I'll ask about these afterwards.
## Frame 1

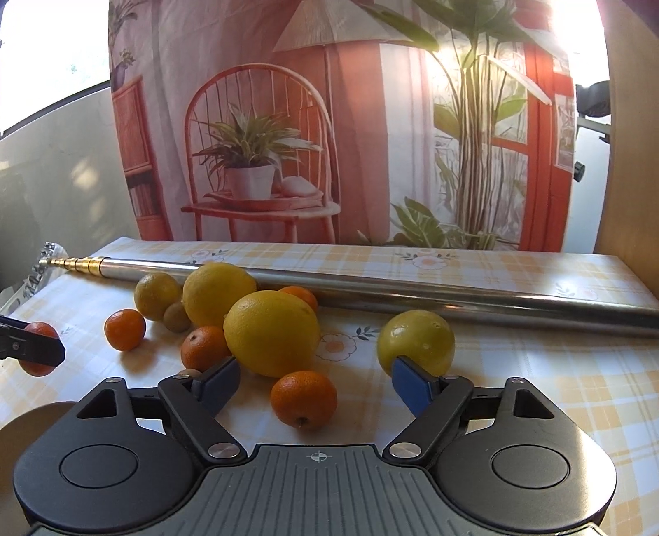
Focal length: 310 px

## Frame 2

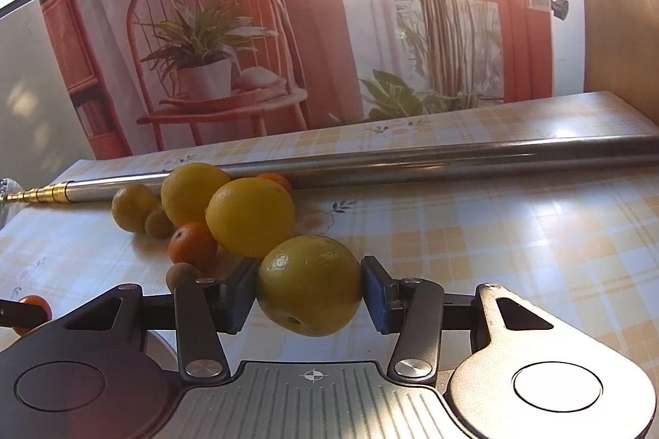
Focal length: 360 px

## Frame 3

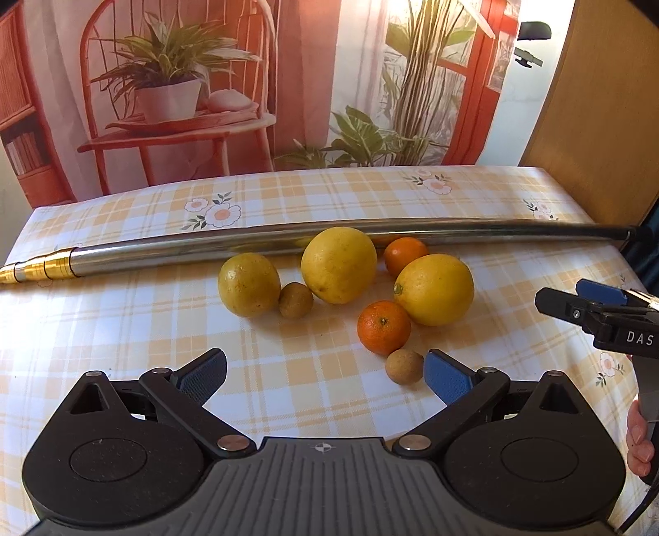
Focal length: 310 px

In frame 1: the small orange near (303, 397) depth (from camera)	15 cm.
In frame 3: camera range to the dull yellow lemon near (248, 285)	20 cm.
